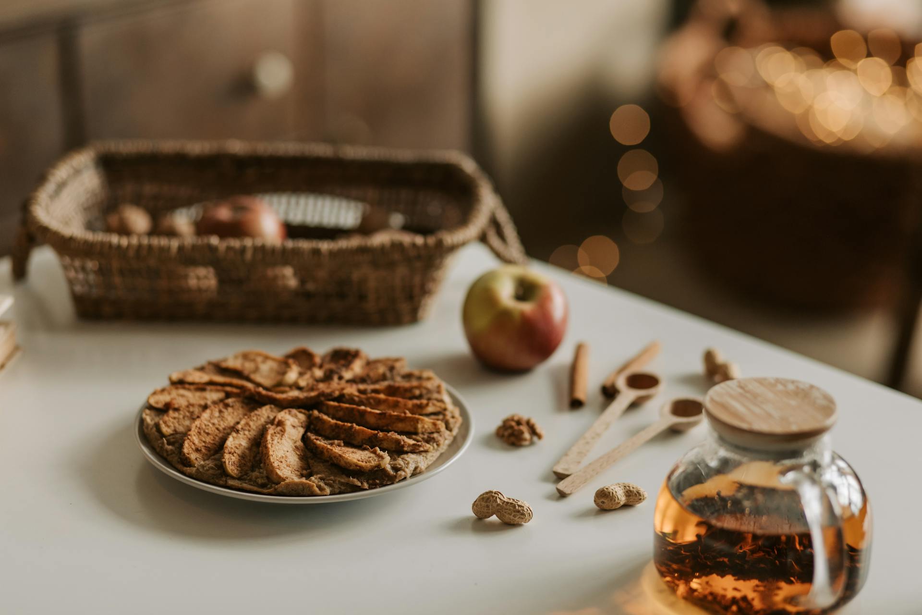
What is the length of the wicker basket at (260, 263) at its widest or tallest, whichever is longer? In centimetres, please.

40.7 centimetres.

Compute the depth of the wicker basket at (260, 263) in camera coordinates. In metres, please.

1.079 metres.

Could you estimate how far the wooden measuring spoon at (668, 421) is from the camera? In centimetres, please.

98.0 centimetres.

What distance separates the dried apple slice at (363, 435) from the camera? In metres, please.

0.901 metres.

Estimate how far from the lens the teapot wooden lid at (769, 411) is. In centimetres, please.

78.6 centimetres.

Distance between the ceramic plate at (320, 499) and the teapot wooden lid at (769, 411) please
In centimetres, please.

27.9 centimetres.

